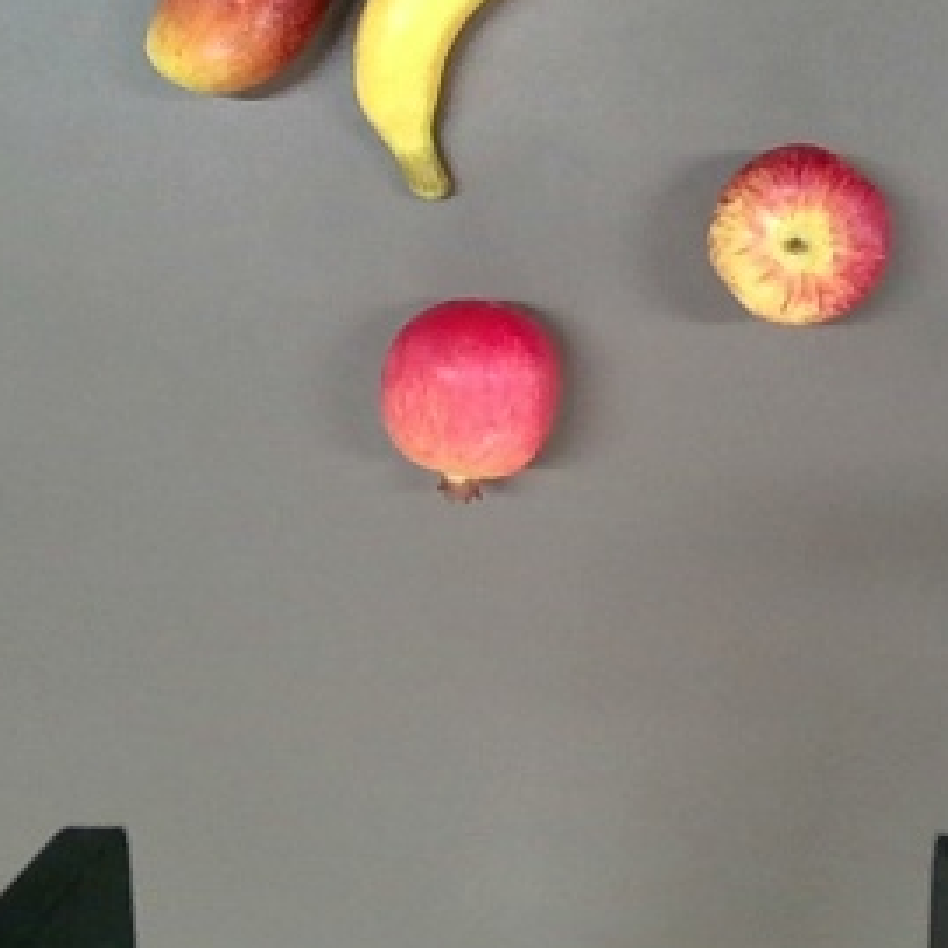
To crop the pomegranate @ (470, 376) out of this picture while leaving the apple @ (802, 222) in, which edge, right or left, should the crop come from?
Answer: left
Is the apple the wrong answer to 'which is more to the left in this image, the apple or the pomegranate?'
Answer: yes
